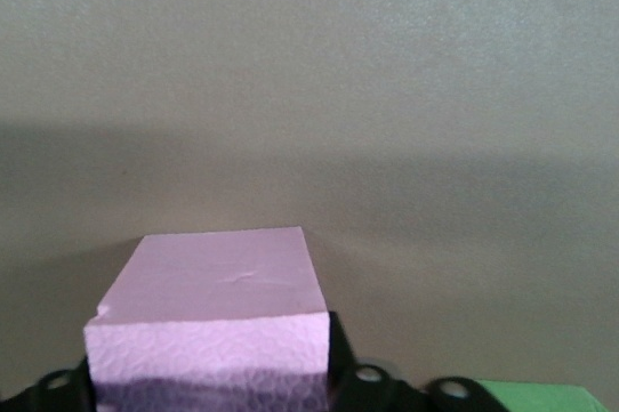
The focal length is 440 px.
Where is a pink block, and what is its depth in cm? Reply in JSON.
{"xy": [214, 308], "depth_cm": 11.5}
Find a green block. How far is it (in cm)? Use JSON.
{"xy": [545, 411], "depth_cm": 17.2}
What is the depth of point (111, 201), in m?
0.169
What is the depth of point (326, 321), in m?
0.111
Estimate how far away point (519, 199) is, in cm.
17.0
